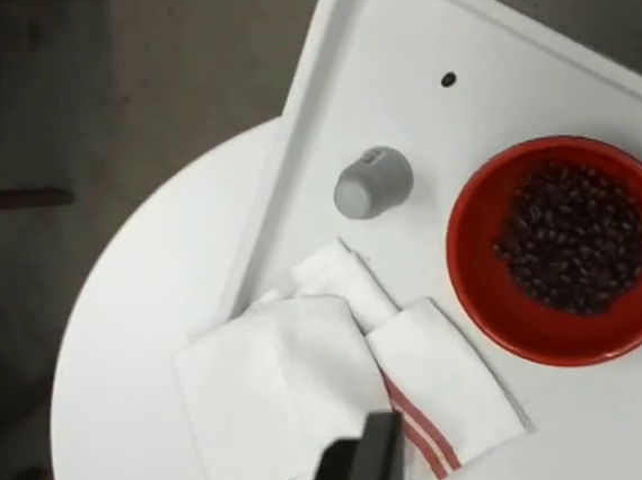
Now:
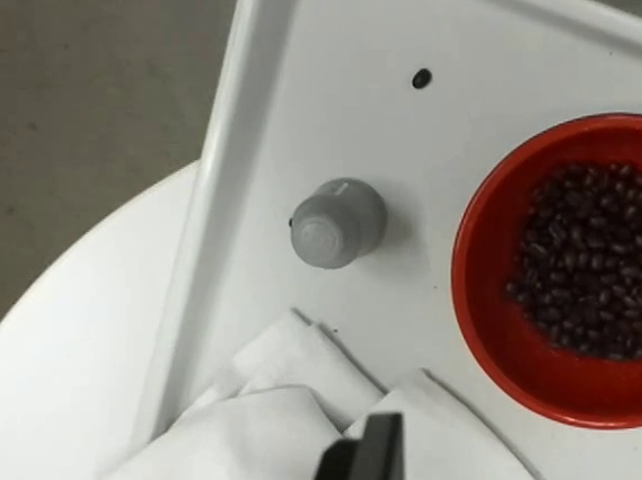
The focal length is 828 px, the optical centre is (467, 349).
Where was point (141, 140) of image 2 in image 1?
[261, 34]
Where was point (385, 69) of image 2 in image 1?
[422, 68]
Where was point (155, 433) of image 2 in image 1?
[232, 314]
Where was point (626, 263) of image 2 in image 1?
[584, 242]
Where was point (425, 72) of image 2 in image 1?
[452, 75]
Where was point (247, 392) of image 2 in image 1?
[300, 296]
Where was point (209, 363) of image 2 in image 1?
[276, 266]
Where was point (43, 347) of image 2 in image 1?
[160, 238]
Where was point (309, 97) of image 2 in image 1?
[365, 82]
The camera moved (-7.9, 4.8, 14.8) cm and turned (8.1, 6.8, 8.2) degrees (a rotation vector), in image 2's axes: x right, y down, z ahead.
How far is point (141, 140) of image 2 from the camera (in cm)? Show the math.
In image 1: (261, 34)
Lens distortion: small
Corrected for the turn = (261, 34) rotated by (-8.1, -6.8, -8.2) degrees = (129, 191)
Disparity in y = 191 - 140 = 51 px
Pixels from centre = 191 - 349 = -158 px
Depth = (focal length · move down - pixels from centre · move ahead) / disparity = (828 · 4.8 - (-158) · 14.8) / 51 = (3974.4 - (-2338.4)) / 51 = 6312.8 / 51 = 123.8 cm
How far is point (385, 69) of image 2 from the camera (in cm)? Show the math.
In image 1: (422, 68)
Lens distortion: small
Corrected for the turn = (422, 68) rotated by (-8.1, -6.8, -8.2) degrees = (295, 206)
Disparity in y = 206 - 69 = 137 px
Pixels from centre = 206 - 349 = -143 px
Depth = (focal length · move down - pixels from centre · move ahead) / disparity = (828 · 4.8 - (-143) · 14.8) / 137 = (3974.4 - (-2116.4)) / 137 = 6090.8 / 137 = 44.5 cm
